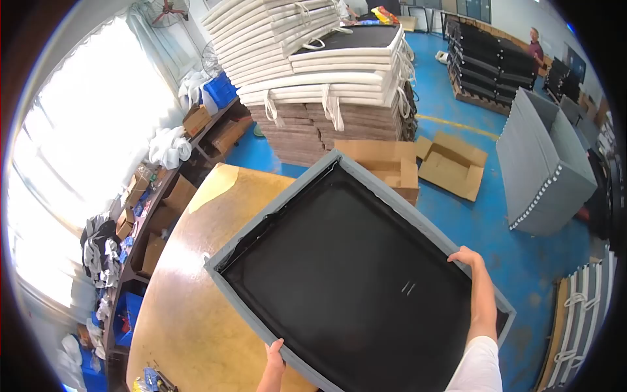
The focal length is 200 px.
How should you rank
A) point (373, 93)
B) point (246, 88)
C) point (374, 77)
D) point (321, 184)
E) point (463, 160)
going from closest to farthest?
point (321, 184) < point (374, 77) < point (373, 93) < point (246, 88) < point (463, 160)

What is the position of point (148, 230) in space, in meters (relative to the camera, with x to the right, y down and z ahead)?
(-1.830, 0.270, 1.637)

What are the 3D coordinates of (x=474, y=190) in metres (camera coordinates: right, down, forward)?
(1.324, -0.128, 1.299)

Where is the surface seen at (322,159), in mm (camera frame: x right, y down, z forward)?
(21, -164, 708)

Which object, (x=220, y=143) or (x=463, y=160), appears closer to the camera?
(x=463, y=160)

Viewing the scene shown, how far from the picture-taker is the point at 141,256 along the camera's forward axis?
1515 mm

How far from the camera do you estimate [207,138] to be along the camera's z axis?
2587 millimetres

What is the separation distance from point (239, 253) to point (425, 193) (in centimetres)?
155.8

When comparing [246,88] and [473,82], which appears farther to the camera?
[473,82]

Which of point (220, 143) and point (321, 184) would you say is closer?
point (321, 184)

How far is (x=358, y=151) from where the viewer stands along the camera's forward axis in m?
1.331

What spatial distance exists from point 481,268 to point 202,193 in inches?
51.11

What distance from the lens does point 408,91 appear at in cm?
140.5

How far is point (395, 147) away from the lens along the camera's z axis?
3.969 ft

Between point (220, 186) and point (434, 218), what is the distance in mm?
1554

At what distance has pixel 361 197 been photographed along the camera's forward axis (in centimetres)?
69.5

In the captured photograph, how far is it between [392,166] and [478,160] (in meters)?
1.026

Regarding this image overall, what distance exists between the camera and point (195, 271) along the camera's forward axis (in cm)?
76.7

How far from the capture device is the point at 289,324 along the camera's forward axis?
0.535 metres

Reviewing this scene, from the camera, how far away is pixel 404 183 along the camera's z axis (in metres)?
1.106

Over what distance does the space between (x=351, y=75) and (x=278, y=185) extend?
669mm

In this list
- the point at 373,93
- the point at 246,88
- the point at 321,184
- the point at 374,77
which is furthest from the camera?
the point at 246,88

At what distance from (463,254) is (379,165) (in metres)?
0.895
